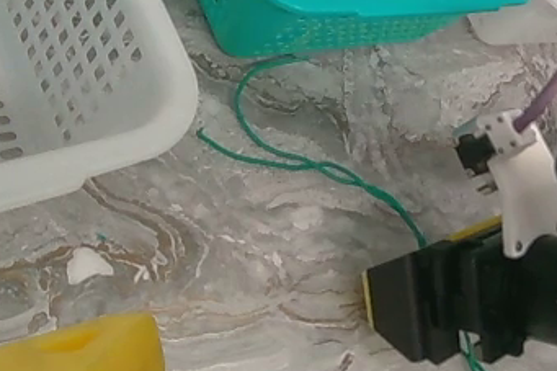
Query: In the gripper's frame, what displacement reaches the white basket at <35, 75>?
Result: 18.2 cm left, 5.6 cm down, 23.6 cm forward
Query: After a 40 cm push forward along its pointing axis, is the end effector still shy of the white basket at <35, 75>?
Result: Nope
